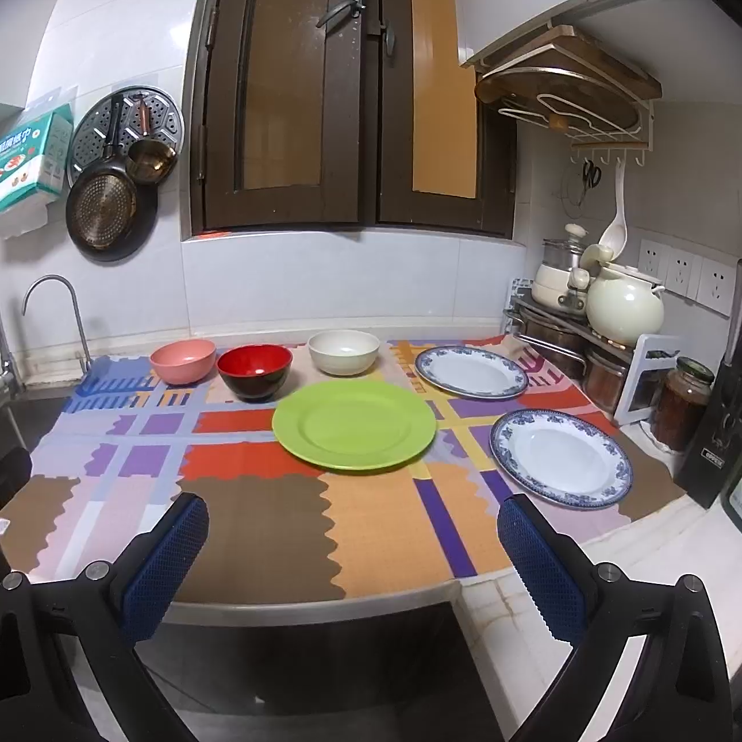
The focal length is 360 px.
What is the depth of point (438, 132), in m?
0.639
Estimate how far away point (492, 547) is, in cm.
30.3
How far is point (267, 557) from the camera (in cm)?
29.3
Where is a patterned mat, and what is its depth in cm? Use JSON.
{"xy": [245, 512], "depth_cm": 34.1}
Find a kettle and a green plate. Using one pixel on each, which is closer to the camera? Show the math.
Kettle: pixel (624, 308), depth ~ 43.3 cm
Green plate: pixel (354, 425), depth ~ 48.6 cm
Comparison: 43.3 < 48.6
Closer to the camera: kettle
